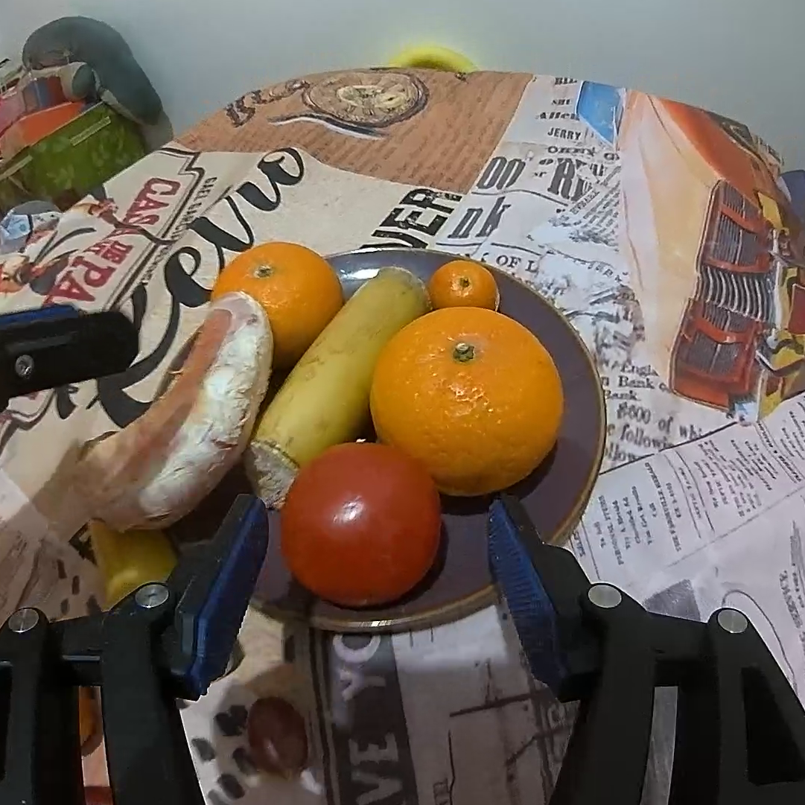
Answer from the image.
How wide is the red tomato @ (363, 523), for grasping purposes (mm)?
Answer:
46mm.
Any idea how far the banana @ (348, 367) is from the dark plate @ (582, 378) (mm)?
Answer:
96mm.
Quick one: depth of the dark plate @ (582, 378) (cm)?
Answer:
18cm.
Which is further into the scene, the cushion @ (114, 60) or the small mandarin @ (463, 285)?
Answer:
The cushion.
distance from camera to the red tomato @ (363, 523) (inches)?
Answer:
5in.
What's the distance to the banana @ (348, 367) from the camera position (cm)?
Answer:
17cm.
